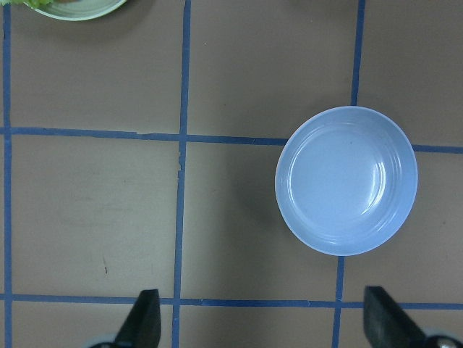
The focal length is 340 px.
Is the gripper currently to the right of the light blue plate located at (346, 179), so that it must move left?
no

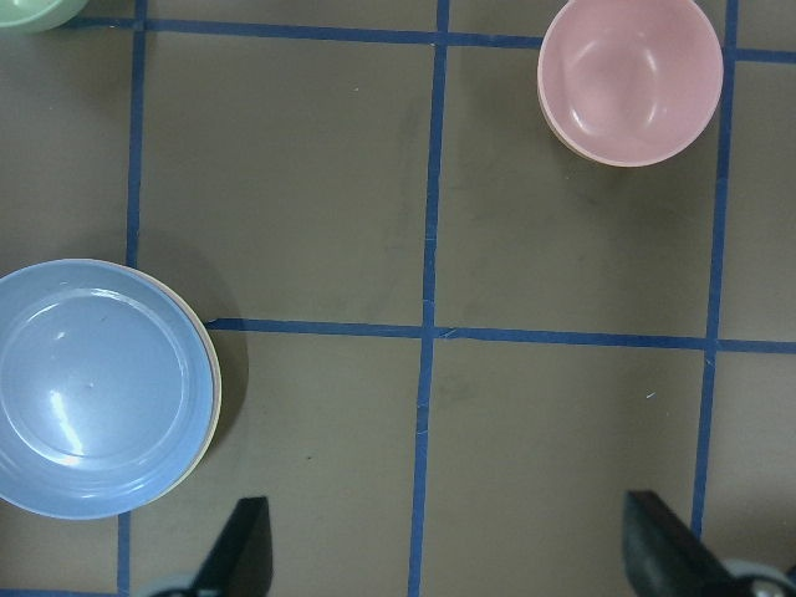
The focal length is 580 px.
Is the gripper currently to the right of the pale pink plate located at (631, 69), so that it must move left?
no

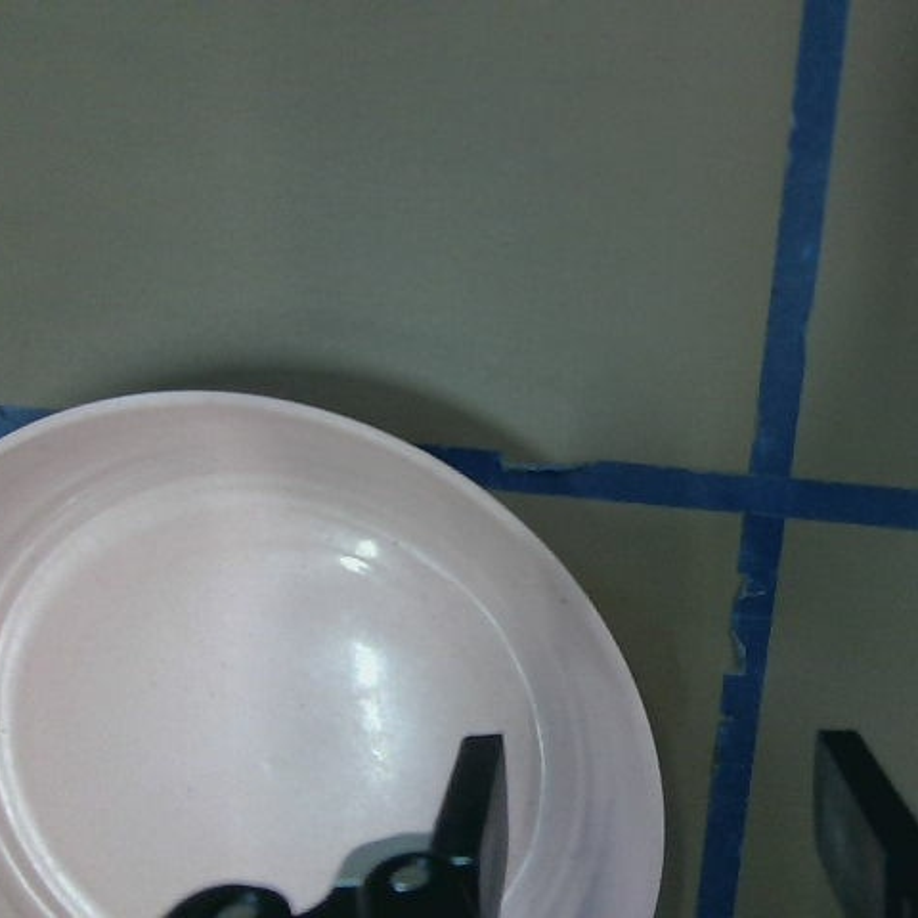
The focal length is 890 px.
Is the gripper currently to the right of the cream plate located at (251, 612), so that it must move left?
yes

